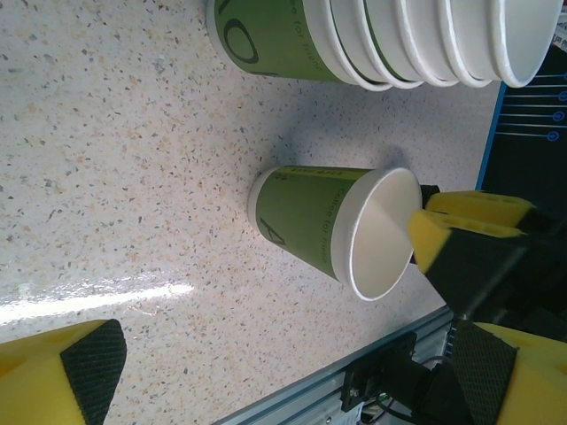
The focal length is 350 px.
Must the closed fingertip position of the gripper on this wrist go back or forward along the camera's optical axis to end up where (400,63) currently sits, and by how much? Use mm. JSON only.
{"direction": "forward", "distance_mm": 48}

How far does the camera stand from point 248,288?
0.298 m

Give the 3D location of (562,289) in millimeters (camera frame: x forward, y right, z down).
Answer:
(179, 146, 40)

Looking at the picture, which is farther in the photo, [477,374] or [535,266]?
[535,266]

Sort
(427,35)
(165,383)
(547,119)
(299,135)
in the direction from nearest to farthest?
1. (427,35)
2. (165,383)
3. (299,135)
4. (547,119)

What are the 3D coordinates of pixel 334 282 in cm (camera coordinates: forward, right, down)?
(39.0, 5.8, 7.9)

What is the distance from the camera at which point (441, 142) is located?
511 mm

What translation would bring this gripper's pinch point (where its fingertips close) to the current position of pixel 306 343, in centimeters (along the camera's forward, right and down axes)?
(28.6, 2.5, 11.0)

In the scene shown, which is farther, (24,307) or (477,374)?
(24,307)

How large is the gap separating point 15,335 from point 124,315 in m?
0.057

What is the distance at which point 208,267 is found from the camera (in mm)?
263

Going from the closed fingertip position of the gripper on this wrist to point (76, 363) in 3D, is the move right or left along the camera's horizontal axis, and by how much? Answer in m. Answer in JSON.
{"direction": "left", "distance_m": 0.046}

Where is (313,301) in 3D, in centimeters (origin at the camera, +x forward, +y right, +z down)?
(37.0, 3.2, 9.6)

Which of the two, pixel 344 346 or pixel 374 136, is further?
pixel 344 346

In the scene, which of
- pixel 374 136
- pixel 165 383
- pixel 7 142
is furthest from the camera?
pixel 374 136

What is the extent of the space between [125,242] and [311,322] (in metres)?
0.231

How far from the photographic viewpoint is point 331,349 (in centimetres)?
41.9

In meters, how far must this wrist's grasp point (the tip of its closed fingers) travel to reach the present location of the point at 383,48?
0.116

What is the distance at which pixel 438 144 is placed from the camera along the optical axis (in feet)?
1.654

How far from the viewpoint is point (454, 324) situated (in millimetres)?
755

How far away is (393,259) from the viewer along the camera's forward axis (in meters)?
0.253

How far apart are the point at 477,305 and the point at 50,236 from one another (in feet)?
0.797

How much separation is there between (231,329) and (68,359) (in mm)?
235

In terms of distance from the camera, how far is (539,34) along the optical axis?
0.148 meters

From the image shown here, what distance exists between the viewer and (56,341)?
7.6 cm

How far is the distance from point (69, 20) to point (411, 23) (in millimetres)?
162

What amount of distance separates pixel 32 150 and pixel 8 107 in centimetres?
2.2
